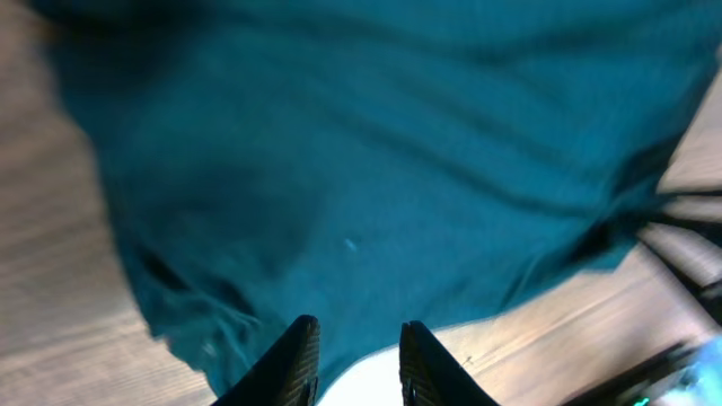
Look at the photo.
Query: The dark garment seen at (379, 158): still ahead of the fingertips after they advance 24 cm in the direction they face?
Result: no
